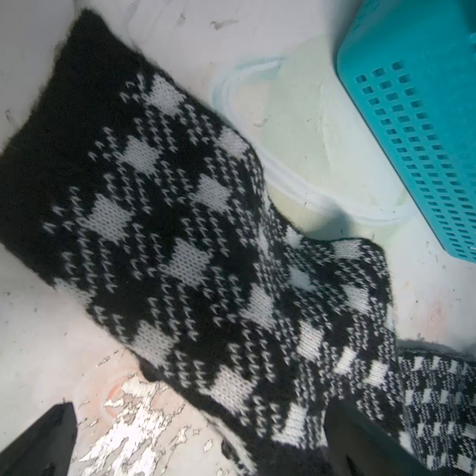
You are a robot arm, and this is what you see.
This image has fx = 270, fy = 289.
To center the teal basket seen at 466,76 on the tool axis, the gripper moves 0.15 metres right and 0.10 metres up.
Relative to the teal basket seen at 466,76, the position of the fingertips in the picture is lower.
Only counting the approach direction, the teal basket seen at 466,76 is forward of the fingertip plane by 0.12 metres.
